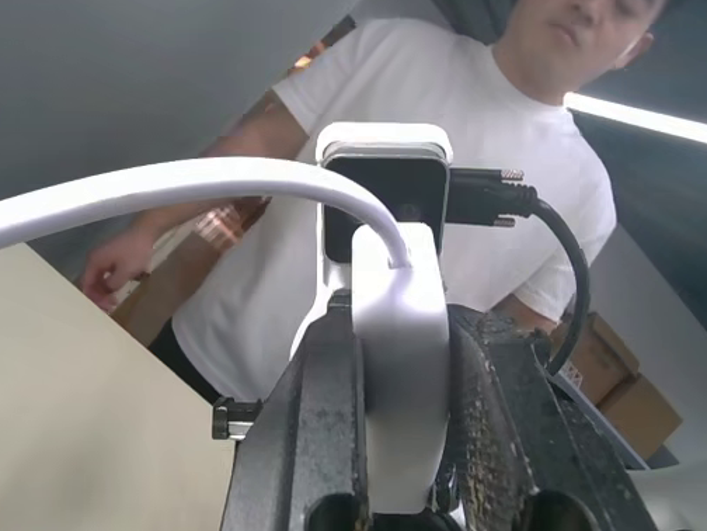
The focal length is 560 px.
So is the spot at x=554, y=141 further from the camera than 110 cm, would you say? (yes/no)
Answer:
No.
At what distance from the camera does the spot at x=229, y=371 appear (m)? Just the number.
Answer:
0.812
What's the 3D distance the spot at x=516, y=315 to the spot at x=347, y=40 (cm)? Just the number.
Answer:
47.6
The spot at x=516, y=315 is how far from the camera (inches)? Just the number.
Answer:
32.8
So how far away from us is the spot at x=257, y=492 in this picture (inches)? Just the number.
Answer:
2.4
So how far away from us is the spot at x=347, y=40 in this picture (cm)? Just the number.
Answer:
80.2
